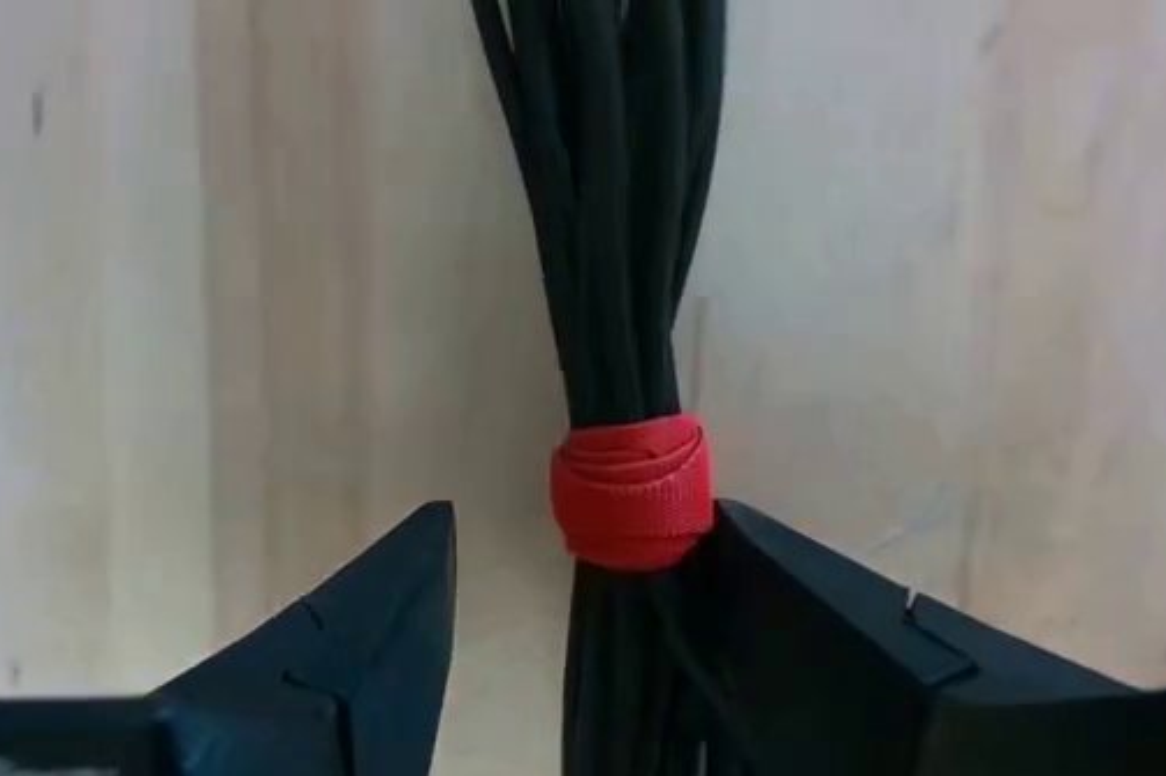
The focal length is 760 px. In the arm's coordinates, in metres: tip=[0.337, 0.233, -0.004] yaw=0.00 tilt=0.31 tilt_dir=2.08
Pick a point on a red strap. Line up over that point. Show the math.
Red strap: at (631, 489)
Spot straight below the gripper: (600, 542)
Gap right in the picture ≈ 0.005 m
Gap up in the picture ≈ 0.009 m
Picture right, in the arm's axes = (cos(yaw), sin(yaw)) = (cos(0.00), sin(0.00)) = (1.000, 0.000)
Picture up, in the arm's axes = (-sin(yaw), cos(yaw)) = (0.000, 1.000)
Move = gap right × picture right + gap up × picture up = 0.005 × (1.000, 0.000) + 0.009 × (0.000, 1.000) = (0.005, 0.009) m
Target = tip + move = (0.337, 0.233) + (0.005, 0.009) = (0.342, 0.242) m
Length of the move = √(0.005² + 0.009²) = 0.010 m
Lined up before moving (within 0.02 m)? 0.010 < 0.02, so yes
